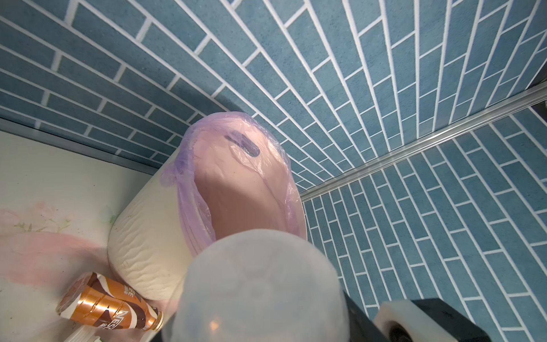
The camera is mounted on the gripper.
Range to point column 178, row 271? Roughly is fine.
That's 10 inches.
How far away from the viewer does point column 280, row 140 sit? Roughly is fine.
I'd estimate 20 inches.
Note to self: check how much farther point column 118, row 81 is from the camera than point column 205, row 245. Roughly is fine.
The gap is 5 inches.
